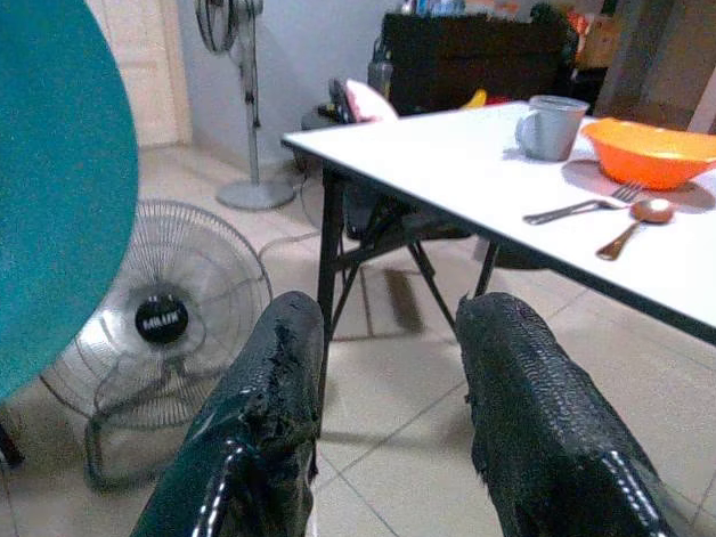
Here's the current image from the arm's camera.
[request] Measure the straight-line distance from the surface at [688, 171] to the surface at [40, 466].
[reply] about 117.0 centimeters
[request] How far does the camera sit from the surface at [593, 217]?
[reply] about 50.1 centimeters
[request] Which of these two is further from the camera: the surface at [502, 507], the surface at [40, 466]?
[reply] the surface at [40, 466]
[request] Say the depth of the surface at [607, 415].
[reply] about 6.2 centimeters
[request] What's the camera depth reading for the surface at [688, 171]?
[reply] about 54.3 centimeters
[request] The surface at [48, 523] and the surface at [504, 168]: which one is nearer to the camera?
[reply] the surface at [504, 168]
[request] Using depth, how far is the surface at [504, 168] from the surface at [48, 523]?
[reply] about 96.6 centimeters
